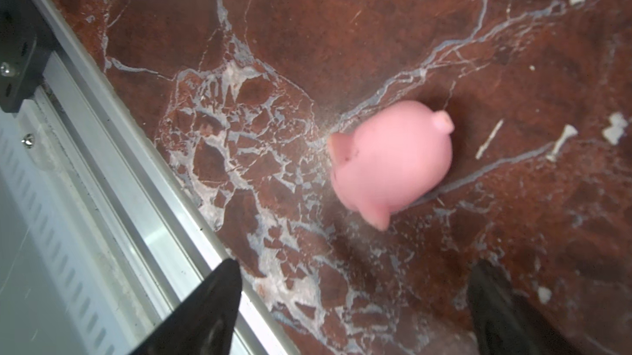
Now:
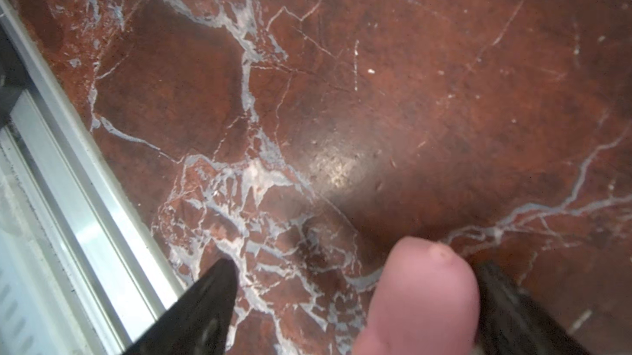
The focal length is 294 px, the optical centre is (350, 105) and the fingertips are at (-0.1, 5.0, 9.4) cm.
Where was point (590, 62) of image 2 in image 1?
out of view
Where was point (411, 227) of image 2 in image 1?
[354, 86]
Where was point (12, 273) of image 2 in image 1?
[49, 204]
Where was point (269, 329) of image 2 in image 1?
[250, 202]
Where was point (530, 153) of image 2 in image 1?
out of view
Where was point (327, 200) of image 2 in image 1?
[288, 80]
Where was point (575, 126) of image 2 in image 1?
out of view
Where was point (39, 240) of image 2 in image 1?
[68, 171]
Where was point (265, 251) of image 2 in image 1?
[243, 136]
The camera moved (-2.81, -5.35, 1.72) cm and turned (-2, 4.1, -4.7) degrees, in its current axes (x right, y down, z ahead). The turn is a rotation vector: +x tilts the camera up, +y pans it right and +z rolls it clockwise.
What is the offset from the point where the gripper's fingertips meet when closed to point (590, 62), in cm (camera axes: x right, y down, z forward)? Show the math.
Match in image 1: out of view, so can't triangulate
Depth by eye ~ 9.0 cm
Right of the camera = (x - centre x) * depth / focal length = (590 - 350) * 9.0 / 294 = 7.3 cm
Down from the camera = (y - centre y) * depth / focal length = (62 - 105) * 9.0 / 294 = -1.3 cm
Offset = (right, down, depth) - fingertips = (7.3, -1.3, 9.0) - (-0.1, 5.0, 9.4) = (7.4, -6.3, -0.4) cm
Between the fingers? no
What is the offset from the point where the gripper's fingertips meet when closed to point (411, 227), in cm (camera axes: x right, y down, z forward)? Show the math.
Match in image 1: (354, 86)
Lens distortion: small
Corrected for the turn = (354, 86) rotated by (2, -4.1, 4.7) degrees = (335, 75)
Shift in y = 75 - 227 = -152 px
Pixels from centre = 75 - 105 = -30 px
Depth = (focal length * move down - pixels from centre * move ahead) / shift = (294 * (-5.35) - (-30) * 1.72) / (-152) = (-1572.9 - (-51.6)) / (-152) = -1521.3 / (-152) = 10.0 cm
Right of the camera ~ 2.1 cm
Down from the camera ~ 3.9 cm
Offset = (right, down, depth) - fingertips = (2.1, 3.9, 10.0) - (-0.1, 5.0, 9.4) = (2.2, -1.1, 0.6) cm
Between the fingers? maybe
